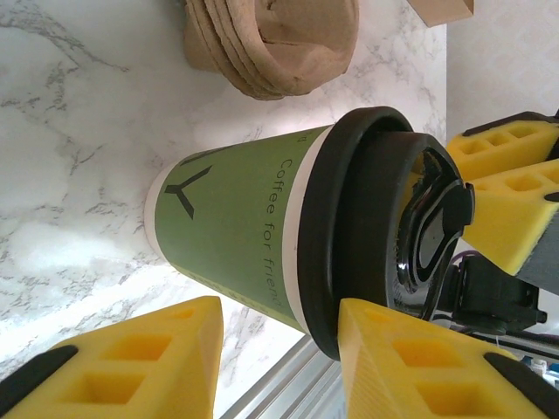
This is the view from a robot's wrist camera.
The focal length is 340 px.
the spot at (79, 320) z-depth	6 inches.
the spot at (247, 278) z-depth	4 inches.
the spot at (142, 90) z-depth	6 inches.
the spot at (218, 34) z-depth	5 inches.
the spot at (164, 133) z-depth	7 inches.
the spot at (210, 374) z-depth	3 inches.
